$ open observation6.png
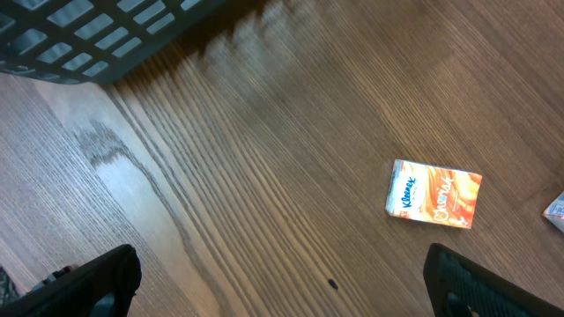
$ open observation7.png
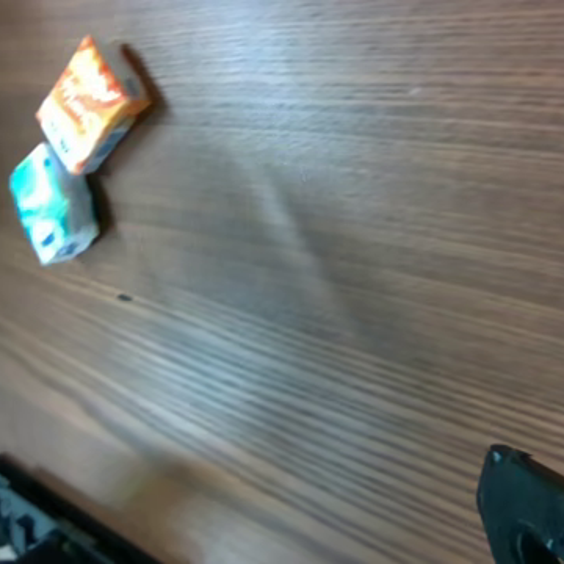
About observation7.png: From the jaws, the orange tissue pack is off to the left as seen in the photo.
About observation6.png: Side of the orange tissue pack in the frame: right.
